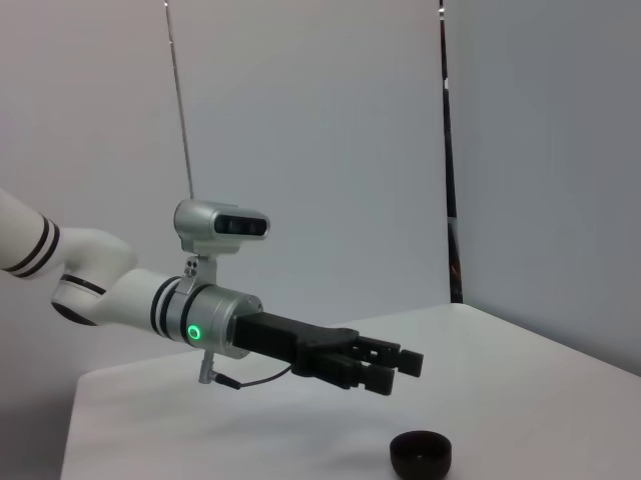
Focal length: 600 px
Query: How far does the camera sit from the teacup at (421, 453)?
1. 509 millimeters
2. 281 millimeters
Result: 1
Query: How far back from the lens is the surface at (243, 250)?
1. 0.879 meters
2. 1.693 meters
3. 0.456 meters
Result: 1
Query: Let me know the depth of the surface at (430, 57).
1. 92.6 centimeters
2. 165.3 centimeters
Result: 1
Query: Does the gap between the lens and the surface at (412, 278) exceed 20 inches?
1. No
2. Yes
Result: 2
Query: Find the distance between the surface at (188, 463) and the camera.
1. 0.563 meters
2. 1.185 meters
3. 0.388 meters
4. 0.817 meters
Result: 1
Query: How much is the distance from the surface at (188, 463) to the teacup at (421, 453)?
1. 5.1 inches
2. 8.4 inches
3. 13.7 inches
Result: 2
